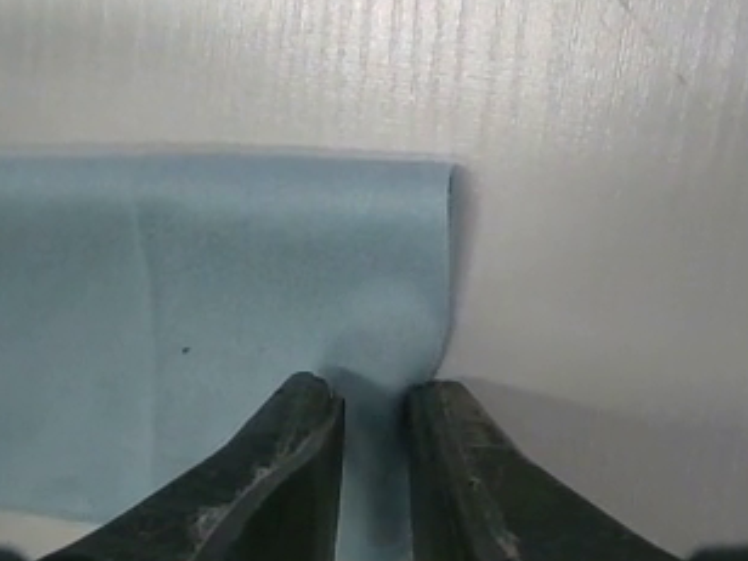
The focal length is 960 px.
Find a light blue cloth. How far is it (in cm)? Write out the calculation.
Position in the image: (32, 333)
Opposite edges: (67, 514), (81, 158)
Size in pixels = √((81 − 67)² + (514 − 158)²) = 356 px
Actual size ≈ 6.5 cm
Distance = focal length × actual size / size in pixels = 960 × 6.5 / 356 = 17.5 cm
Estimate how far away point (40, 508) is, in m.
0.18
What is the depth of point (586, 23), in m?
0.14
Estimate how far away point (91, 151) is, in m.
0.16
